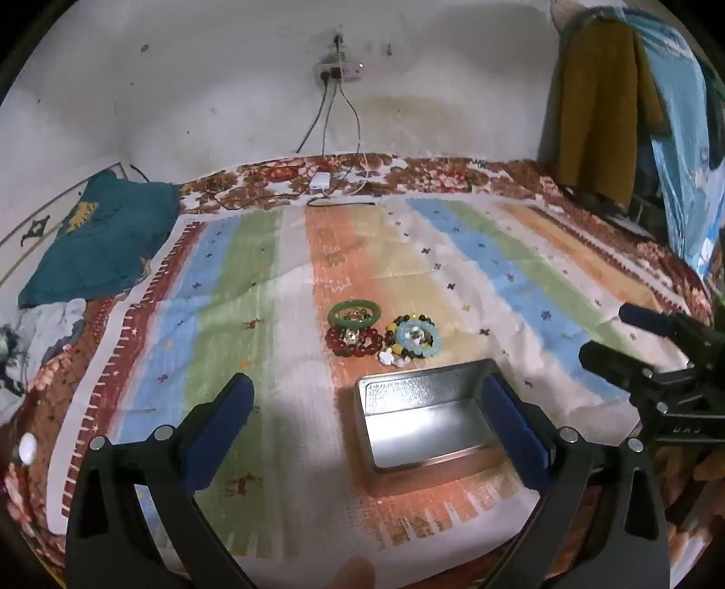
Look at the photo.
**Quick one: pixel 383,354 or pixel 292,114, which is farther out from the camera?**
Pixel 292,114.

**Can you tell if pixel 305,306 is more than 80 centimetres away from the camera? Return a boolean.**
False

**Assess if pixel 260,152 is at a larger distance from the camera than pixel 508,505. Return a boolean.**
True

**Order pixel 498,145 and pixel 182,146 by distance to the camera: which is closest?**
Pixel 182,146.

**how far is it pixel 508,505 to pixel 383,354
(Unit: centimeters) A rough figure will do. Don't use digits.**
Twenty-three centimetres.

